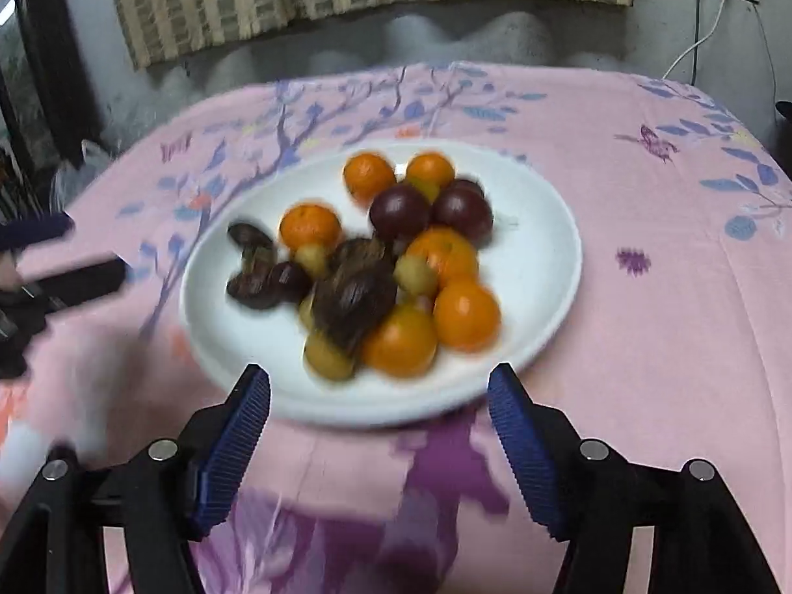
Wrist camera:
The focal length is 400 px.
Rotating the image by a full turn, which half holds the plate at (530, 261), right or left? right
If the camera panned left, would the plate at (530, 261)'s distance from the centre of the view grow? yes
